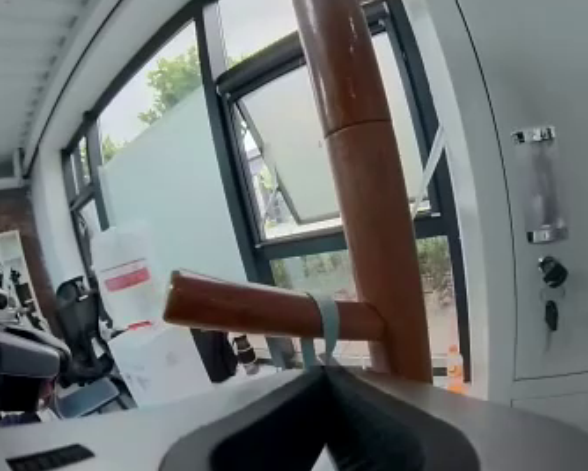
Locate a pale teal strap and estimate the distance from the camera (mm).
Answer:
(331, 320), 113 mm

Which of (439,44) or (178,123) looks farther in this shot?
(178,123)

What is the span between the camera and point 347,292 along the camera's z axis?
129.3 cm

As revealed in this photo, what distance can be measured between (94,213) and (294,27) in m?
2.687

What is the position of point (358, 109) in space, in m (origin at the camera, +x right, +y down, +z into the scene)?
(0.027, -0.054, 0.104)

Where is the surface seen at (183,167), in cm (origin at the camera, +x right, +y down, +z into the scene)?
(-67.8, -41.2, 156.5)

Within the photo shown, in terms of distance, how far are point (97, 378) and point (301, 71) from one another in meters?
2.688

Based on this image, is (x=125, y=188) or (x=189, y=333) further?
(x=125, y=188)

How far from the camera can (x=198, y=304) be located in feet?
0.253

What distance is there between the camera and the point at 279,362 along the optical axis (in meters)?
1.447

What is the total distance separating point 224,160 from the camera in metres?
1.306

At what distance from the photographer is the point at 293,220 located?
4.670ft

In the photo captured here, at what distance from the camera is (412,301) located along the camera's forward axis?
0.114 meters

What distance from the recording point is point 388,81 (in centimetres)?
100.2

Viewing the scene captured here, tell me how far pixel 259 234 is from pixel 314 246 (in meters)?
0.325

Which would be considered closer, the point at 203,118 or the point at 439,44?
the point at 439,44

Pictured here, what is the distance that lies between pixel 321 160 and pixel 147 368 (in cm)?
124.6

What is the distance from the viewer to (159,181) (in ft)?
5.682
